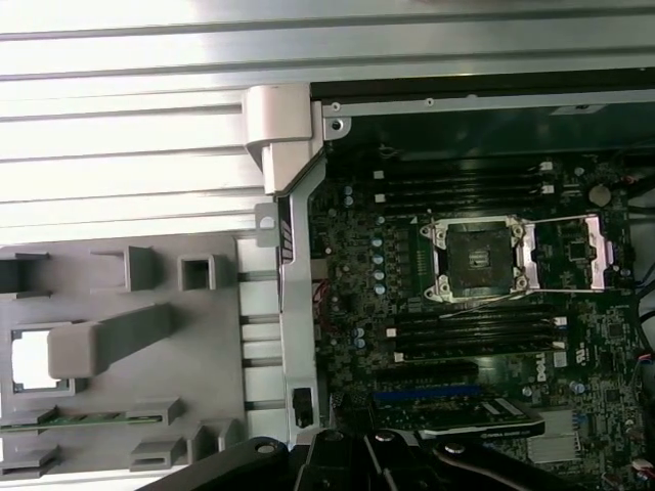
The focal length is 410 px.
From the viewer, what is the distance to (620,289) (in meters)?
0.365

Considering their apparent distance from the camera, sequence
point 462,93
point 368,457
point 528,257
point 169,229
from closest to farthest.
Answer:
point 368,457 → point 462,93 → point 528,257 → point 169,229

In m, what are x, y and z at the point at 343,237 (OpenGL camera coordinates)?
(0.016, 0.010, -0.360)

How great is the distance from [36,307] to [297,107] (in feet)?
1.048

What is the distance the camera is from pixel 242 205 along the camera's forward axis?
1.244 feet

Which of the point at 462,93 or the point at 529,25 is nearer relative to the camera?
the point at 462,93

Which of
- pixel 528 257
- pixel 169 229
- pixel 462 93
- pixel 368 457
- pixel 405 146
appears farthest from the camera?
pixel 169 229

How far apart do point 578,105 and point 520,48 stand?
212 mm

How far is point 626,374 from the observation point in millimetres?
363

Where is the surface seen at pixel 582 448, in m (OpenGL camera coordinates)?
(0.230, -0.178, -0.359)

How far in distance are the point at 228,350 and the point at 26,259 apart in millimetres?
192

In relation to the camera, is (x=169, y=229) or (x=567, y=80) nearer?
(x=567, y=80)

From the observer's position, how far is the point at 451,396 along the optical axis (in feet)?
1.119

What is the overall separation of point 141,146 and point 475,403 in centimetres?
37.0

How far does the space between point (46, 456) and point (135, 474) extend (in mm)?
76

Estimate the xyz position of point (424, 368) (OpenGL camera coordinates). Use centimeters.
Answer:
(8.7, -10.5, -35.7)

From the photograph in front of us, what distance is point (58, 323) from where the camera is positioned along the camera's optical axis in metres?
0.356

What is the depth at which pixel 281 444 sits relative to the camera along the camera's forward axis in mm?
103

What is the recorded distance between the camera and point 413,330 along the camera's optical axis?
1.166ft

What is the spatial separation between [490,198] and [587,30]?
0.664 ft

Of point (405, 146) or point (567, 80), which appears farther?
point (405, 146)

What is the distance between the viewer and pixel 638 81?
0.707ft

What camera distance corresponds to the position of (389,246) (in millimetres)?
360
